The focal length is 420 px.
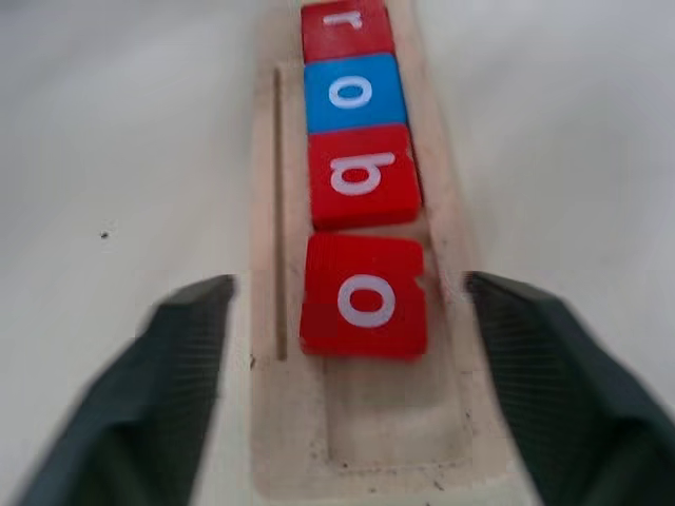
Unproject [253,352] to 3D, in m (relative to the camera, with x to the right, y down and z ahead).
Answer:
(-0.022, 0.028, 0.116)

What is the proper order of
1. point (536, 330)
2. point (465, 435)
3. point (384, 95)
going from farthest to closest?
point (384, 95), point (465, 435), point (536, 330)

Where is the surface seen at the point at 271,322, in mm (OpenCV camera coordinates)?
(-17, 20, 119)

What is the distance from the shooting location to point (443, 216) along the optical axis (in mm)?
127

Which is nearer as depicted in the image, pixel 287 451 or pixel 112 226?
pixel 287 451

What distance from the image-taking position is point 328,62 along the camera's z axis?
0.148 metres

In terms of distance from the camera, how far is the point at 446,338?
4.35 inches

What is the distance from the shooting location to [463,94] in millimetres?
146

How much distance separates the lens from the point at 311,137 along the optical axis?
134mm

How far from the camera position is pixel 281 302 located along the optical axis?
11.8 cm

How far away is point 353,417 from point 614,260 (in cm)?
8.6

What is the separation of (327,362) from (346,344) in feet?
0.037

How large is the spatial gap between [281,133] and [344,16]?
0.055 metres

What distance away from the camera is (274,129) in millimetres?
149

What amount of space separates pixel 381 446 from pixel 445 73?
0.417ft

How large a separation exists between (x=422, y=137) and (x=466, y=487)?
0.338 feet

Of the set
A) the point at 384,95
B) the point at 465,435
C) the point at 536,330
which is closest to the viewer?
the point at 536,330

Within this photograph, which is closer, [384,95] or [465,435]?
[465,435]

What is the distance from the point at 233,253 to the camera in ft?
0.431

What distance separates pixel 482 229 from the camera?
0.411 feet

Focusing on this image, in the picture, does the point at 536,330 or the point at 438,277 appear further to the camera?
the point at 438,277

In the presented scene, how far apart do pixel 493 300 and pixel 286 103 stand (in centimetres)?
10.4

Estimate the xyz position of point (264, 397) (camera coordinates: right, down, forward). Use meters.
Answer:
(-0.018, 0.038, 0.109)
